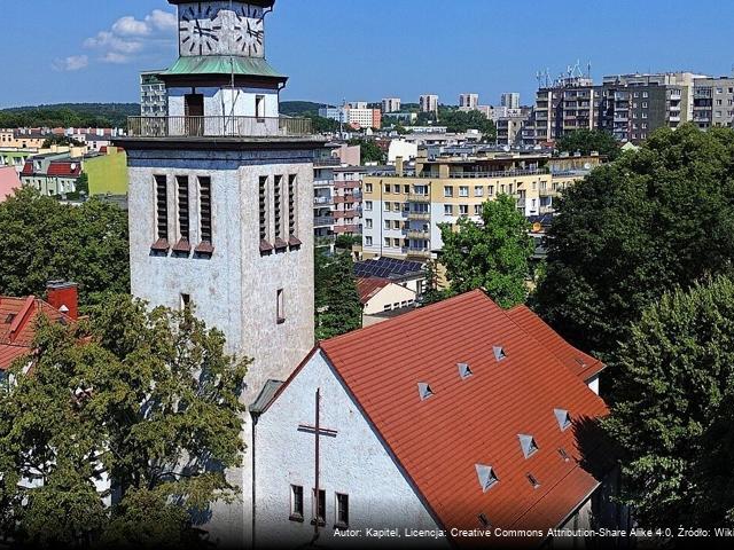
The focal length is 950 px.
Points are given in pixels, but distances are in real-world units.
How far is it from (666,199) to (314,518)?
2420 cm

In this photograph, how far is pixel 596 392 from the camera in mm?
38653

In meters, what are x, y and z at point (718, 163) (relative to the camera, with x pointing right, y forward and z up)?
(16.94, 45.99, 5.39)

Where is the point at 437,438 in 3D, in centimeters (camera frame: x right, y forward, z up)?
(192, 2599, -445)

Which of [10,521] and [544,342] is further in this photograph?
[544,342]

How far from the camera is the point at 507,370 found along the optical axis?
31.3 metres

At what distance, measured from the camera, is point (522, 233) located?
49462mm

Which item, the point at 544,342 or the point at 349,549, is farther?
the point at 544,342

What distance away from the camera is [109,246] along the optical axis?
5549 cm

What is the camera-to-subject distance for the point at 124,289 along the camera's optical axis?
181 feet

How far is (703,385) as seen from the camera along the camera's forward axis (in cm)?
2678

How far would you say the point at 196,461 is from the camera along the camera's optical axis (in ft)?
92.9

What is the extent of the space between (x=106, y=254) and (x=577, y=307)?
27.4 metres

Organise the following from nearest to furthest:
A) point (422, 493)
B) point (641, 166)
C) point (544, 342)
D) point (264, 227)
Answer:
point (422, 493) < point (264, 227) < point (544, 342) < point (641, 166)

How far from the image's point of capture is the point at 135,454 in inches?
979

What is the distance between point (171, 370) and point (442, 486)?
25.8 feet

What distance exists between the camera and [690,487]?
86.6ft

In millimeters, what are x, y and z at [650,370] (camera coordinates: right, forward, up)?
(8290, 27869, -2797)

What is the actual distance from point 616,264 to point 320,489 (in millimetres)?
21466

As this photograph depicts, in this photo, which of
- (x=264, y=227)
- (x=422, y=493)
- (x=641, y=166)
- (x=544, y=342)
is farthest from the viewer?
(x=641, y=166)

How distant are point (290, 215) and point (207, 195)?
122 inches

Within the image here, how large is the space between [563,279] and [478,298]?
1223 centimetres
